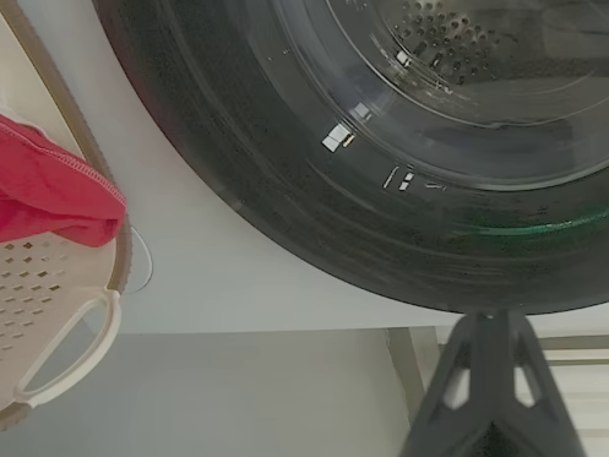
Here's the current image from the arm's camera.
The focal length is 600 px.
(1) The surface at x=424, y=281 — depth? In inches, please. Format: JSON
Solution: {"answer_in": 17.0}
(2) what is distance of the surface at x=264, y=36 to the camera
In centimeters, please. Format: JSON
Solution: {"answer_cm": 41.1}
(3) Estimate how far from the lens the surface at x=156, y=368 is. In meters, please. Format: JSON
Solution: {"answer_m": 0.800}
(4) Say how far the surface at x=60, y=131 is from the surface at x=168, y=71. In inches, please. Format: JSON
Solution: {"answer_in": 5.3}
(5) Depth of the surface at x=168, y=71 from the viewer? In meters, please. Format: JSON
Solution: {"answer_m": 0.408}
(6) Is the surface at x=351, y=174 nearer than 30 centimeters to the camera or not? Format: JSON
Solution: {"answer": false}
